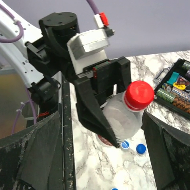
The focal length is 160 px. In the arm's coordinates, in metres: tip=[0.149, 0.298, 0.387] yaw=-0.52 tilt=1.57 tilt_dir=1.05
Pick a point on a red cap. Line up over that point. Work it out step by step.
Red cap: at (139, 95)
Where the gripper would land: (99, 188)
Error right in the picture ≈ 0.041 m
Error up in the picture ≈ 0.028 m
Picture right, in the arm's axes = (cos(yaw), sin(yaw)) = (cos(-0.52), sin(-0.52)) = (0.868, -0.497)
Picture up, in the arm's axes = (-sin(yaw), cos(yaw)) = (0.497, 0.868)
Move = error right × picture right + error up × picture up = 0.041 × (0.868, -0.497) + 0.028 × (0.497, 0.868) = (0.050, 0.004) m
Target = tip + move = (0.149, 0.298) + (0.050, 0.004) = (0.199, 0.302) m
Distance to move = √(0.050² + 0.004²) = 0.050 m
Already lined up (within 0.02 m)? 0.050 ≥ 0.02, so no
